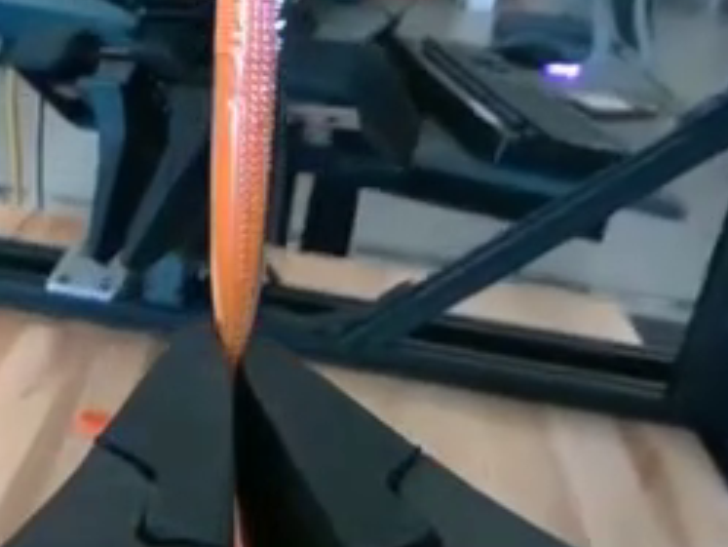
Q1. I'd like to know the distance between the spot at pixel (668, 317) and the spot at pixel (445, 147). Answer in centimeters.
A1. about 23.9 centimeters

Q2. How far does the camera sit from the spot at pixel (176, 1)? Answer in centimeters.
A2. about 36.1 centimeters

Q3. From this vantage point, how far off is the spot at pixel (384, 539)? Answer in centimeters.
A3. about 6.5 centimeters

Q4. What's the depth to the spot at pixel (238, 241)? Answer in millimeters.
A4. about 102 millimeters

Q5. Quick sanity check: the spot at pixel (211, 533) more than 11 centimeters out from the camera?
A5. no

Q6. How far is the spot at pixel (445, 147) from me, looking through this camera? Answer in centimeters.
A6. about 92.1 centimeters

